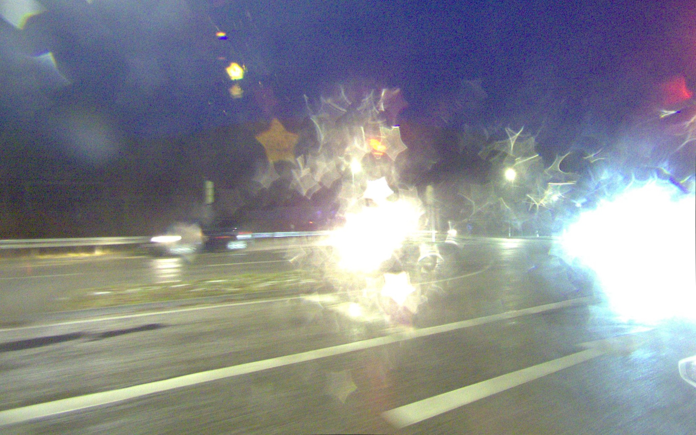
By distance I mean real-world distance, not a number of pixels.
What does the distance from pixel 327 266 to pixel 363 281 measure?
1460mm

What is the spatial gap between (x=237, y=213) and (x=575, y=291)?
27.6 metres

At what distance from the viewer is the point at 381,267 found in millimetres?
9299

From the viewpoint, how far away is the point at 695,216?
66.0 feet

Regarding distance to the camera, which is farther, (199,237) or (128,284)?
(199,237)

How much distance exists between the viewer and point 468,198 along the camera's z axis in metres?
28.7

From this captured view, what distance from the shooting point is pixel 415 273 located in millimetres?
8873

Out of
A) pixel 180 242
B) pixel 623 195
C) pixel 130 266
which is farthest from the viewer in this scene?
pixel 623 195

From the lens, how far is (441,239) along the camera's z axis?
21709mm

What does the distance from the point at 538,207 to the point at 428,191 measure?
813 inches

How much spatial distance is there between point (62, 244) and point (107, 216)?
184 inches

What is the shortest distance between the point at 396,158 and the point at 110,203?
17.0 m

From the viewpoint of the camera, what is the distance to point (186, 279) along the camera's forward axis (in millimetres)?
7558

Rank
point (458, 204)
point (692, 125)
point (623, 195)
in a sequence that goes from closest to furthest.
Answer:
point (692, 125)
point (458, 204)
point (623, 195)

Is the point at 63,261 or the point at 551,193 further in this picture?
the point at 551,193

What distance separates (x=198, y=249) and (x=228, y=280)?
8.62m

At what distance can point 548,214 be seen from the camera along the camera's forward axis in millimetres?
36536

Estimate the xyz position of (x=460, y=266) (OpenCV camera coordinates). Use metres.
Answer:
(3.25, 1.33, 10.59)

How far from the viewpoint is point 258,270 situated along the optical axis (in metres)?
9.65

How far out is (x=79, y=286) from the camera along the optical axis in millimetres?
6671

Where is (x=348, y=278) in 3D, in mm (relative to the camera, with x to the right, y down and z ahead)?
(-59, 1267, 8057)

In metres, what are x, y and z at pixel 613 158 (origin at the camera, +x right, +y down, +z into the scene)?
(17.91, -4.03, 24.36)
